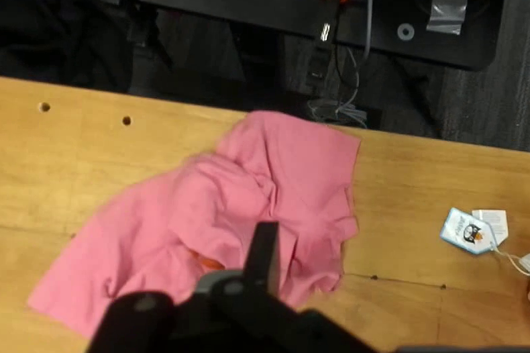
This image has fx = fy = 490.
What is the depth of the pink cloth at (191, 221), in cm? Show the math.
Real size ≈ 26.9 cm
Edge pixels: (73, 239), (350, 197)
Apparent size = √((350 - 73)² + (239 - 197)²) = 280 px
Distance from the camera = focal length · real size / apparent size = 490 · 26.9 / 280 = 47.1 cm
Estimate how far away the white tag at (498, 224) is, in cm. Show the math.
Real size ≈ 3.3 cm
Edge pixels: (486, 209), (508, 236)
Apparent size = √((508 - 486)² + (236 - 209)²) = 35 px
Distance from the camera = focal length · real size / apparent size = 490 · 3.3 / 35 = 46.2 cm
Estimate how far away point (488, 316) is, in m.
0.483
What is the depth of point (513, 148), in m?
1.413
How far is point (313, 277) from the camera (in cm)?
46.5
